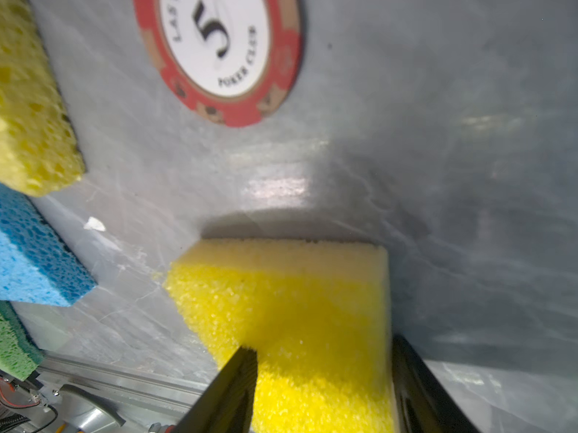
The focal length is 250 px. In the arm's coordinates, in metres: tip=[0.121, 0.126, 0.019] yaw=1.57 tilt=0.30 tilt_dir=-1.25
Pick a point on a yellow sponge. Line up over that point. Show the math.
Yellow sponge: at (42, 166)
Where the gripper would land: (321, 351)
Gap right in the picture ≈ -0.090 m
Gap up in the picture ≈ 0.063 m
Picture right, in the arm's axes = (cos(yaw), sin(yaw)) = (cos(1.57), sin(1.57)) = (0.001, 1.000)
Picture up, in the arm's axes = (-sin(yaw), cos(yaw)) = (-1.000, 0.001)
Move = gap right * picture right + gap up * picture up = -0.090 * (0.001, 1.000) + 0.063 * (-1.000, 0.001) = (-0.063, -0.090) m
New position = tip + move = (0.121, 0.126) + (-0.063, -0.090) = (0.058, 0.036) m
Length of the move = sqrt((-0.063)^2 + (-0.090)^2) = 0.110 m
Lined up before moving (within 0.02 m)? 0.110 >= 0.02, so no
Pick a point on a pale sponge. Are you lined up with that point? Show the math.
Pale sponge: at (291, 298)
Where the gripper would land: (321, 351)
Gap right in the picture ≈ -0.005 m
Gap up in the picture ≈ 0.038 m
Picture right, in the arm's axes = (cos(yaw), sin(yaw)) = (cos(1.57), sin(1.57)) = (0.001, 1.000)
Picture up, in the arm's axes = (-sin(yaw), cos(yaw)) = (-1.000, 0.001)
Move = gap right * picture right + gap up * picture up = -0.005 * (0.001, 1.000) + 0.038 * (-1.000, 0.001) = (-0.038, -0.005) m
New position = tip + move = (0.121, 0.126) + (-0.038, -0.005) = (0.083, 0.121) m
Length of the move = sqrt((-0.038)^2 + (-0.005)^2) = 0.038 m
Lined up (within 0.02 m)? 0.038 >= 0.02, so no
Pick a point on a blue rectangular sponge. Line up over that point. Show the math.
Blue rectangular sponge: at (32, 269)
Where the gripper would land: (321, 351)
Gap right in the picture ≈ -0.133 m
Gap up in the picture ≈ 0.013 m
Picture right, in the arm's axes = (cos(yaw), sin(yaw)) = (cos(1.57), sin(1.57)) = (0.001, 1.000)
Picture up, in the arm's axes = (-sin(yaw), cos(yaw)) = (-1.000, 0.001)
Move = gap right * picture right + gap up * picture up = -0.133 * (0.001, 1.000) + 0.013 * (-1.000, 0.001) = (-0.013, -0.133) m
New position = tip + move = (0.121, 0.126) + (-0.013, -0.133) = (0.108, -0.007) m
Length of the move = sqrt((-0.013)^2 + (-0.133)^2) = 0.134 m
Lined up before moving (within 0.02 m)? 0.134 >= 0.02, so no
